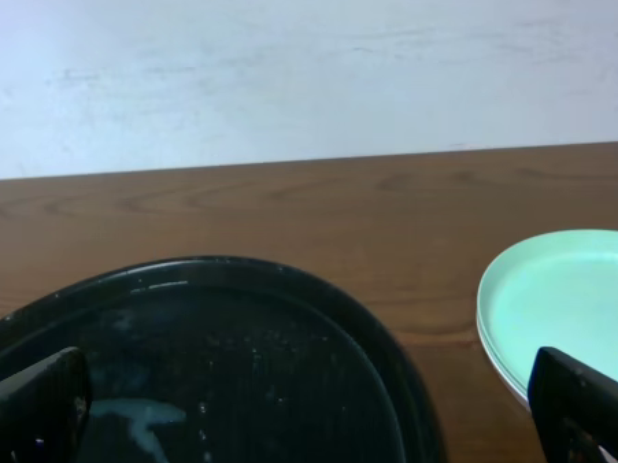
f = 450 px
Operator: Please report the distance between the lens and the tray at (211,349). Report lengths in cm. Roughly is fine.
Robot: 32
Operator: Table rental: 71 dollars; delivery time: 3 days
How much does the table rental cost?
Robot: 71 dollars
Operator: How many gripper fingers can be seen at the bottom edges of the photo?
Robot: Two
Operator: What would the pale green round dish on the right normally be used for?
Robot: Holding or serving food
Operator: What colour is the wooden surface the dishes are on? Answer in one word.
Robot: Brown
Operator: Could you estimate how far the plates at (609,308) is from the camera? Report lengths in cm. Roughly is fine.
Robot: 30
